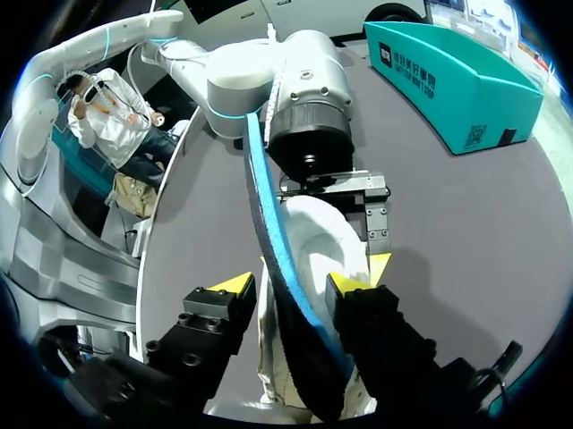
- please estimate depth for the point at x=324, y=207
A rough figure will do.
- 11 centimeters
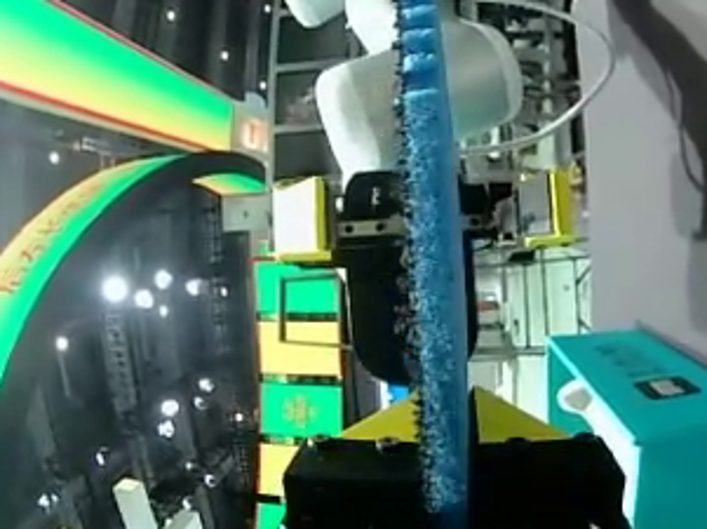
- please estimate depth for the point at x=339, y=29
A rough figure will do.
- 230 centimeters
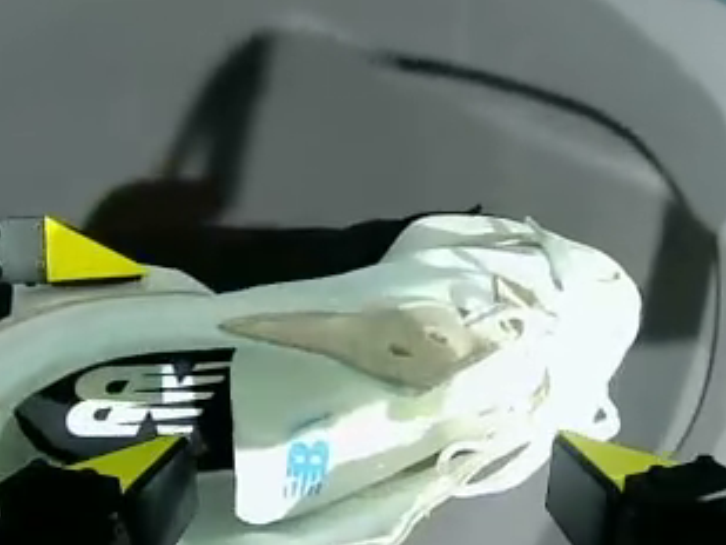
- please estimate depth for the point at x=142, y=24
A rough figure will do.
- 17 centimeters
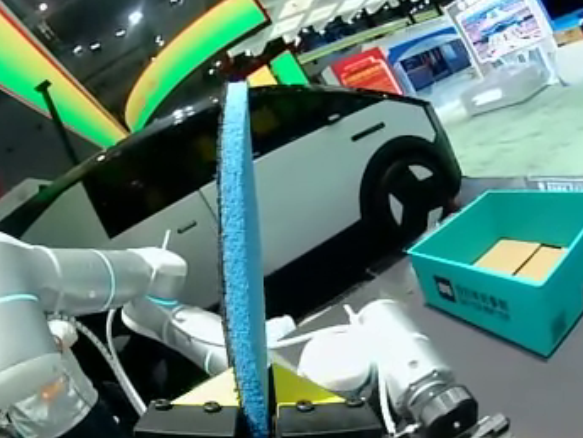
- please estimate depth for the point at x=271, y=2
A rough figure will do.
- 684 centimeters
